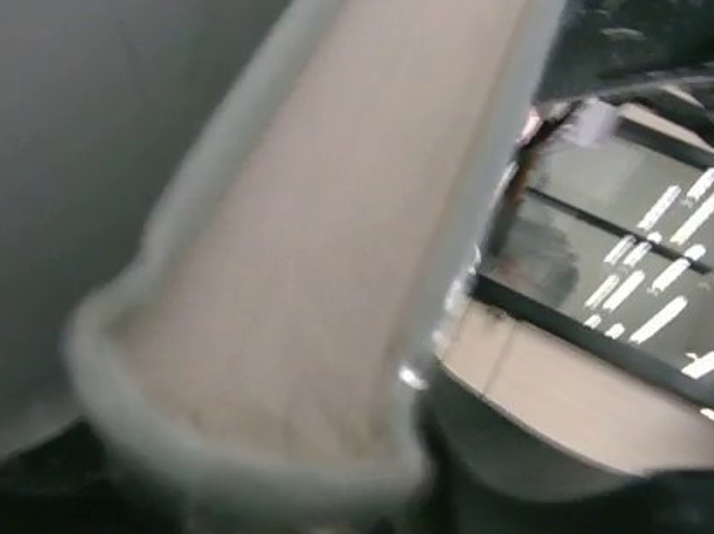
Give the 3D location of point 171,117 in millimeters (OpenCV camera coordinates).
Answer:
(-30, -24, 105)

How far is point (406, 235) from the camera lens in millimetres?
79

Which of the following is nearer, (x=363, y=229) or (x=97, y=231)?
(x=363, y=229)

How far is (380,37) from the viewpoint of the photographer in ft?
0.293

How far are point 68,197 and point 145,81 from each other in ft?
0.066

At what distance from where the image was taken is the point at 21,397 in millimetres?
99

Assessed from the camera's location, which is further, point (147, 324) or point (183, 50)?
point (183, 50)

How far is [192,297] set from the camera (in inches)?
2.78

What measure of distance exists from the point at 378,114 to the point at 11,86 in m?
0.042

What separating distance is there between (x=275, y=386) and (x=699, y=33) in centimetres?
10.8

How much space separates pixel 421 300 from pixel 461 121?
0.082ft

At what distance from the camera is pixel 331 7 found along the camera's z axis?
9.1 centimetres

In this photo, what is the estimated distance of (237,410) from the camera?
0.067 metres

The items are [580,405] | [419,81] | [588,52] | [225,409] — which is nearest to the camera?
[225,409]

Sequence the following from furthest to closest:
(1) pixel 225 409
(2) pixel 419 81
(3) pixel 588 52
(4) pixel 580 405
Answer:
(4) pixel 580 405 → (3) pixel 588 52 → (2) pixel 419 81 → (1) pixel 225 409

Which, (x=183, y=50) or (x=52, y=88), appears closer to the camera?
(x=52, y=88)

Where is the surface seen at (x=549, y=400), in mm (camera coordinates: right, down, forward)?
(629, 439, 2285)

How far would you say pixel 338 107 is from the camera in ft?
0.271

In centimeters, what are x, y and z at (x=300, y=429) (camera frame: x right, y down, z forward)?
(-0.6, 1.6, 6.7)

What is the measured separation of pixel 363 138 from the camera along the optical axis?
82mm

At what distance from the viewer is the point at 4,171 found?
0.246 ft

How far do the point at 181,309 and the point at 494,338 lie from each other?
2.264 meters

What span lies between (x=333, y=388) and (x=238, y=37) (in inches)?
2.77
